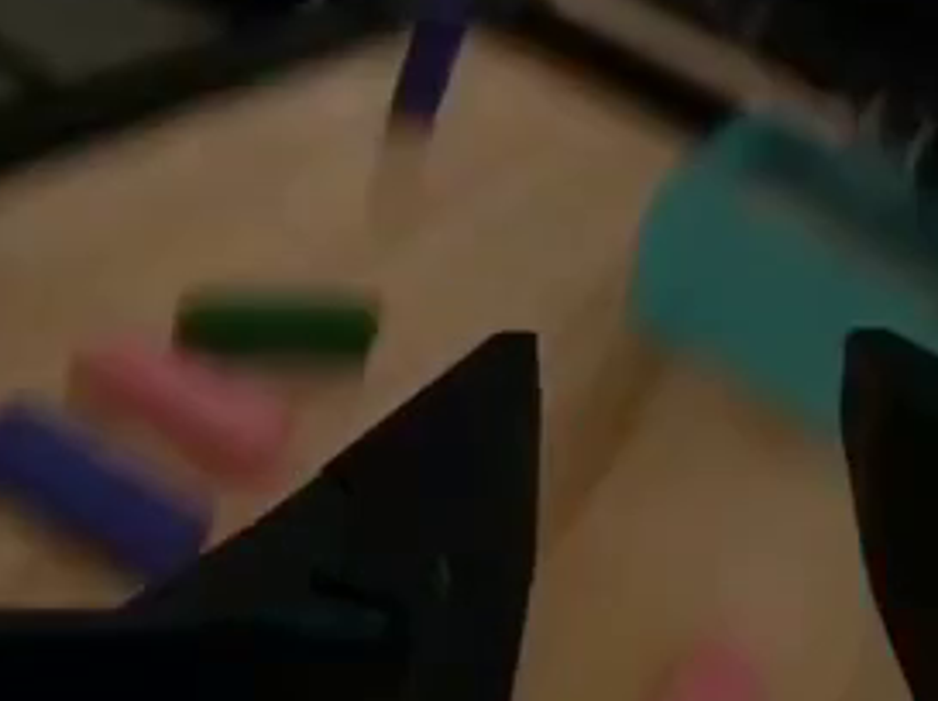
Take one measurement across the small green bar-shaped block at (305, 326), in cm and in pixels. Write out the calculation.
Actual span ≈ 7.4 cm
Edges: (176, 323), (375, 329)
Apparent span = √((375 − 176)² + (329 − 323)²) = 199 px
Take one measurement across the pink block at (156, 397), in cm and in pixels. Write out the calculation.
Actual span ≈ 7.8 cm
Edges: (72, 365), (284, 445)
Apparent span = √((284 − 72)² + (445 − 365)²) = 227 px
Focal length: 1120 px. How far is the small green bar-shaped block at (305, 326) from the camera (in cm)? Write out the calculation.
Depth = focal length × actual span / apparent span = 1120 × 7.4 / 199 = 41.6 cm
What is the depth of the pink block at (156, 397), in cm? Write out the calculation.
Depth = focal length × actual span / apparent span = 1120 × 7.8 / 227 = 38.5 cm
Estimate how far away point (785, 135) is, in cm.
69.3
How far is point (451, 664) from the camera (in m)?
0.070
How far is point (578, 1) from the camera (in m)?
0.863
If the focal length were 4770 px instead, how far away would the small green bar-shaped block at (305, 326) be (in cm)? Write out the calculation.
Depth = focal length × actual span / apparent span = 4770 × 7.4 / 199 = 177.4 cm
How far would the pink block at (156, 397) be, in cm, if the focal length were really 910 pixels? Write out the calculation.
Depth = focal length × actual span / apparent span = 910 × 7.8 / 227 = 31.3 cm
